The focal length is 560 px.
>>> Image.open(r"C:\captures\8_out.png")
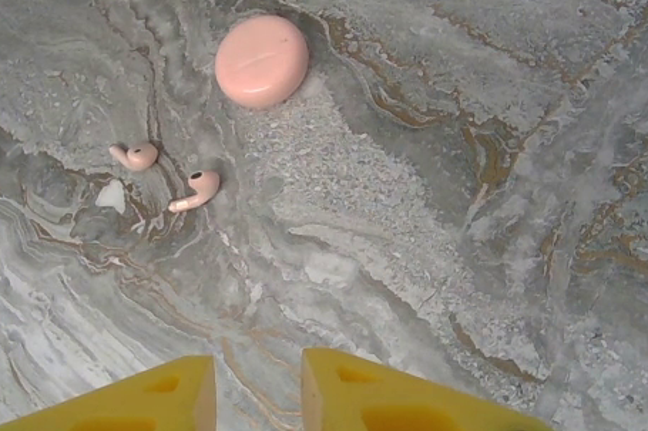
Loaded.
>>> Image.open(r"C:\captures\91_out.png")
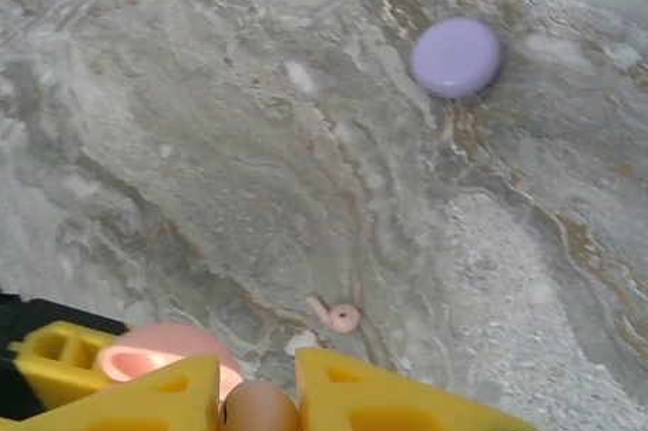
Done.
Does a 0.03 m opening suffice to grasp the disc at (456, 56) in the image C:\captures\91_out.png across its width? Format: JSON {"result": false}
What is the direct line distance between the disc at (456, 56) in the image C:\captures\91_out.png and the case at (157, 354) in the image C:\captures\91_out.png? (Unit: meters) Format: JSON {"result_m": 0.24}
